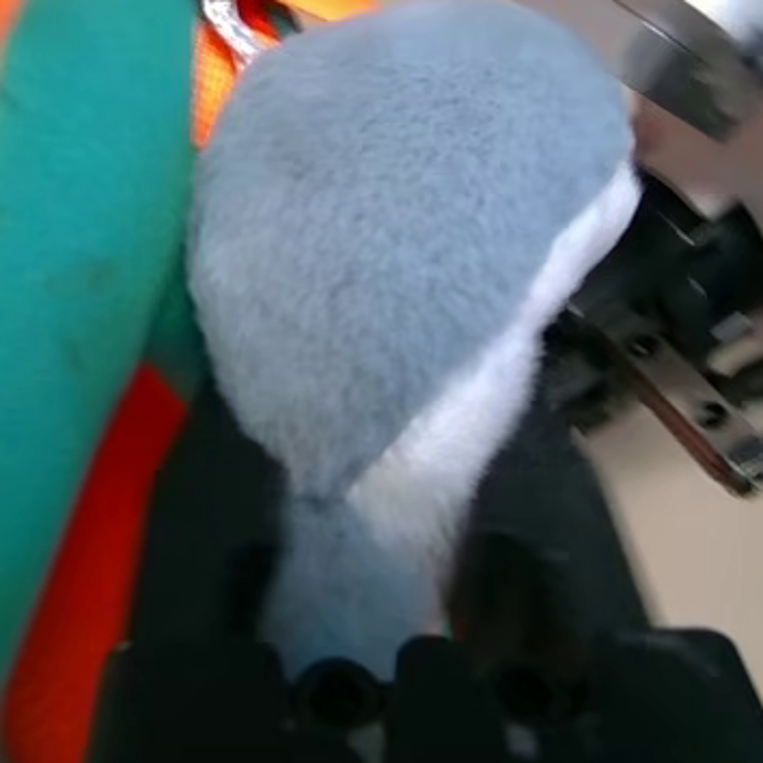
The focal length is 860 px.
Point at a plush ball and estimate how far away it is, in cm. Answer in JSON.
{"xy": [401, 233], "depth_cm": 9.7}
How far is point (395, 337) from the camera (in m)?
0.095
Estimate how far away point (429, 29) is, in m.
0.111
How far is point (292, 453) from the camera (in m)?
0.095
